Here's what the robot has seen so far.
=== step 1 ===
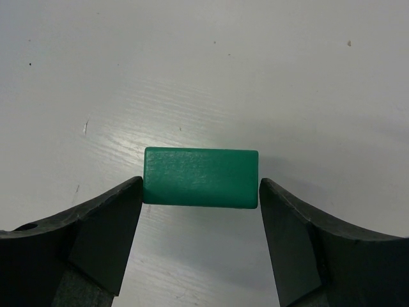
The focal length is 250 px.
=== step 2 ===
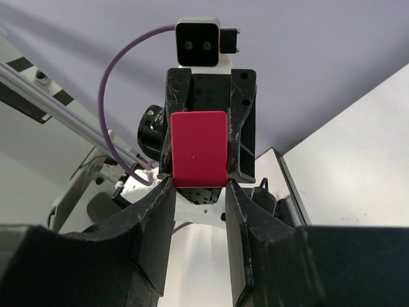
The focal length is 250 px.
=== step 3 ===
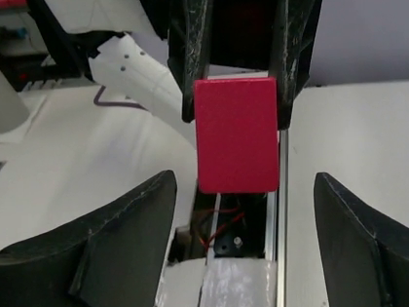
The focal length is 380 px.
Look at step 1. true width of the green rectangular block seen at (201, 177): 2.9 cm.
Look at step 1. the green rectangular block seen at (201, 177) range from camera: 12.9 cm.
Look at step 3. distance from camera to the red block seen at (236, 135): 14.2 cm.
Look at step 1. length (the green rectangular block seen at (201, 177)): 5.9 cm.
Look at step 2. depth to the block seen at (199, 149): 13.4 cm.
